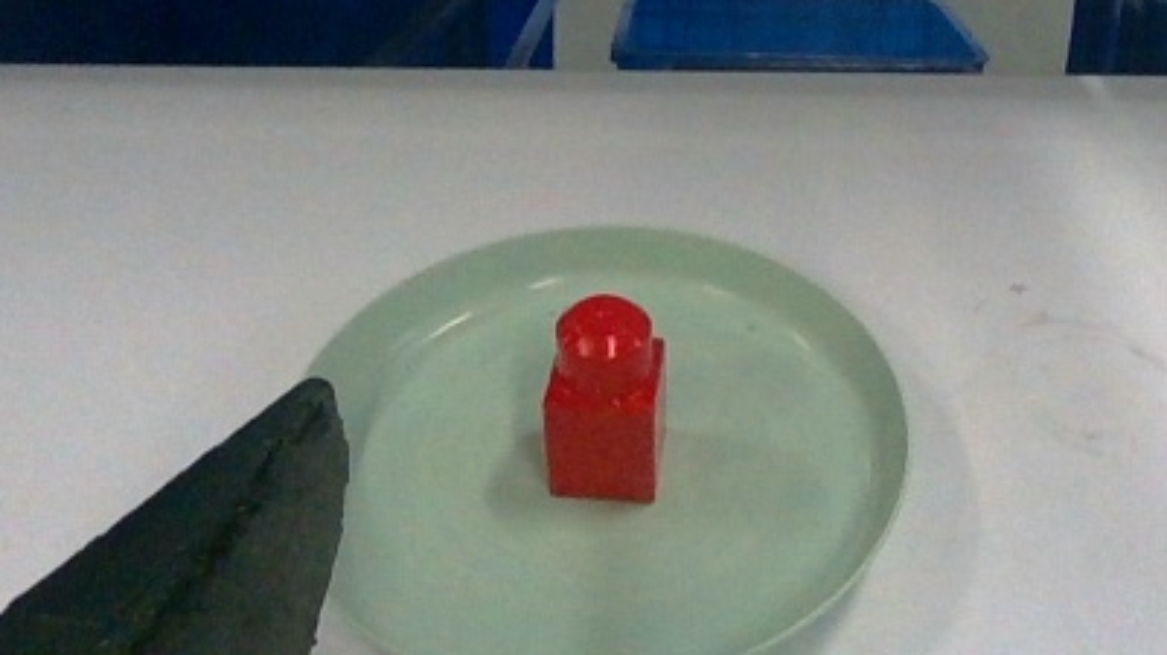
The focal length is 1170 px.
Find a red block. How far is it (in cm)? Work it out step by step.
Location: (609, 400)
Opposite edges: (546, 394), (662, 402)
Size in the image = √((662 - 546)² + (402 - 394)²) = 116 px
True size ≈ 3.2 cm
Depth = focal length × true size / size in the image = 1170 × 3.2 / 116 = 32.3 cm
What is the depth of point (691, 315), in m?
0.405
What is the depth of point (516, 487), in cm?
33.6
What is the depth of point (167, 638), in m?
0.072
